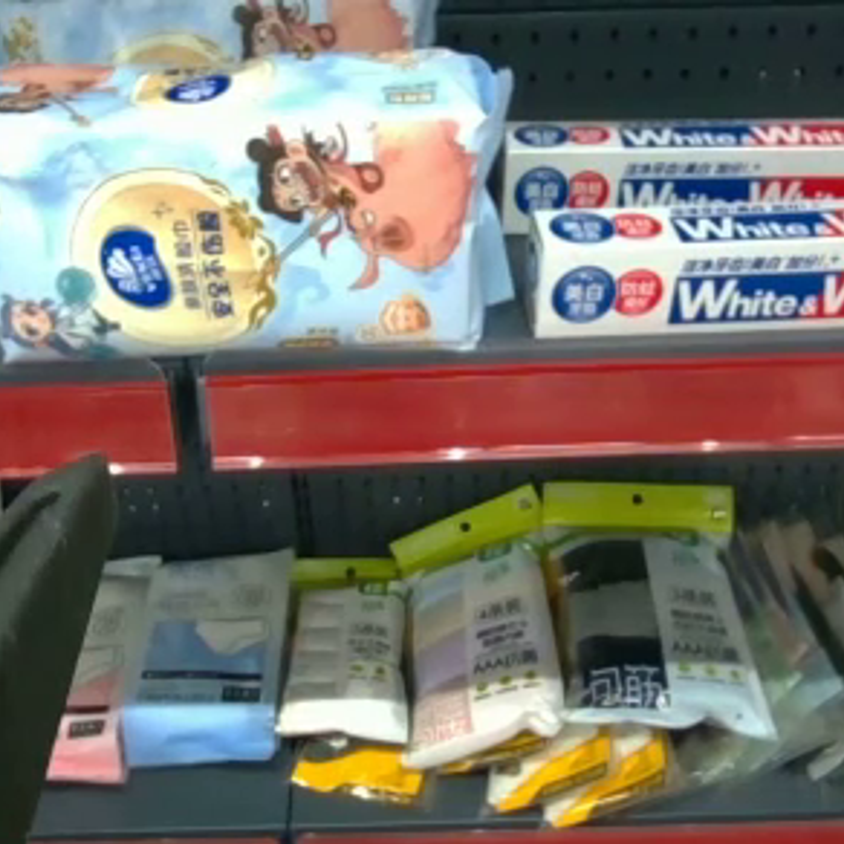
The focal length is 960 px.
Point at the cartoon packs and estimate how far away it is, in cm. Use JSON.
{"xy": [200, 189], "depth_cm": 35.3}
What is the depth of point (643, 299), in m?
0.396
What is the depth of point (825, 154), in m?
0.453
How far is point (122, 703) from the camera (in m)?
0.752
